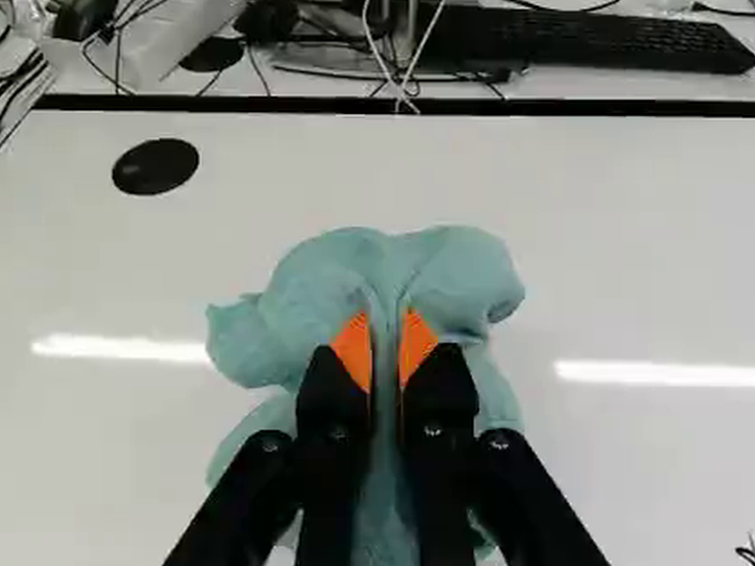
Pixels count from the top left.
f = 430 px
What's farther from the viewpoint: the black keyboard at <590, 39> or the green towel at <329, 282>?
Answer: black keyboard
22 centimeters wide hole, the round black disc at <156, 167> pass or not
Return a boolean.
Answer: true
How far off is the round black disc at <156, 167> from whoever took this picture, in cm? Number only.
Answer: 46.3
